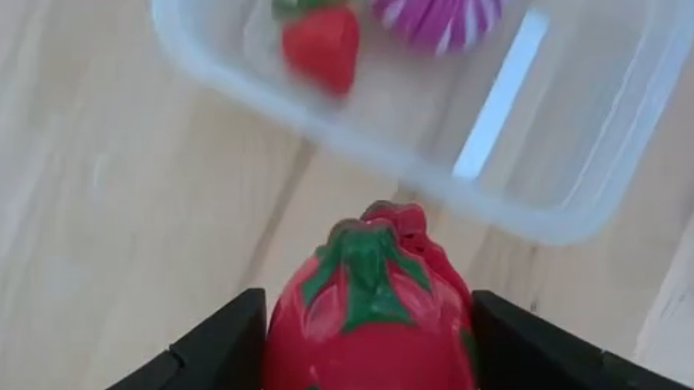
Query: For the fingertips to meet the strawberry near (x=321, y=28), what sideways, vertical and forward/back shift is required (cm)? Leave out the unit. Count left and down and forward as positive.
Result: 1.5, -6.7, 10.2
